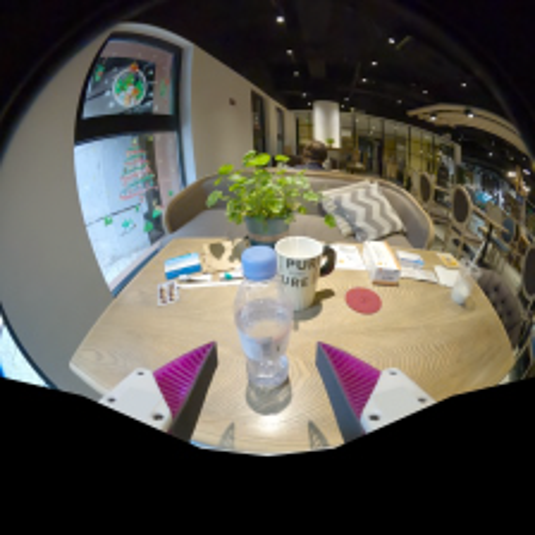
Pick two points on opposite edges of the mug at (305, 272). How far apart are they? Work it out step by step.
Real size ~ 14.1 cm
Edges: (305, 237), (305, 306)
Size in the image = 306 - 237 = 69 px
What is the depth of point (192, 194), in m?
1.456
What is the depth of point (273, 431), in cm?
21.6
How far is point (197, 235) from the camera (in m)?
1.214
